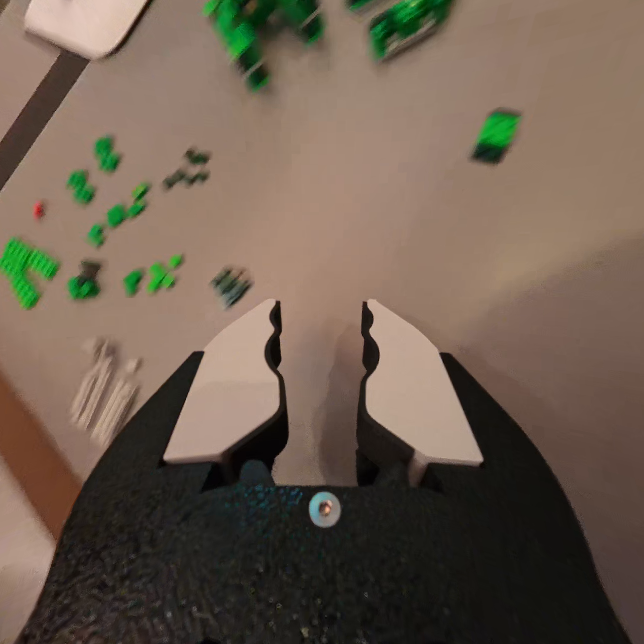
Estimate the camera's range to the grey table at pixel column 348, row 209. About 18.2 cm
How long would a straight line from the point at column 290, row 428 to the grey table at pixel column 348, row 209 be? About 14.8 cm
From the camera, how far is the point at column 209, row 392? About 7.8 cm
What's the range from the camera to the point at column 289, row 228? About 19.0 cm
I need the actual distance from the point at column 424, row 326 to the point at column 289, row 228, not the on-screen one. About 11.2 cm
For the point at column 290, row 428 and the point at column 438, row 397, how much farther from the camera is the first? About 9.3 cm
